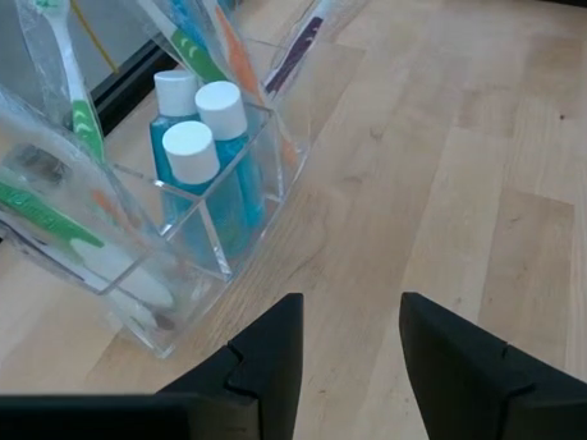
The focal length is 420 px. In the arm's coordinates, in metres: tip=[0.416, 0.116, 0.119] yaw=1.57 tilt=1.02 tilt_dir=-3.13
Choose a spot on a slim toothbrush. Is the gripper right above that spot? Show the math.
Slim toothbrush: at (196, 58)
Where the gripper would land: (335, 425)
Error right in the picture ≈ -0.072 m
Error up in the picture ≈ 0.155 m
Picture right, in the arm's axes = (cos(yaw), sin(yaw)) = (cos(1.57), sin(1.57)) = (0.001, 1.000)
Picture up, in the arm's axes = (-sin(yaw), cos(yaw)) = (-1.000, 0.001)
Move = error right · picture right + error up · picture up = -0.072 · (0.001, 1.000) + 0.155 · (-1.000, 0.001) = (-0.155, -0.072) m
Goal = tip + move = (0.416, 0.116) + (-0.155, -0.072) = (0.261, 0.044) m
Length of the move = √((-0.155)² + (-0.072)²) = 0.171 m
Lined up (within 0.02 m)? 0.171 ≥ 0.02, so no
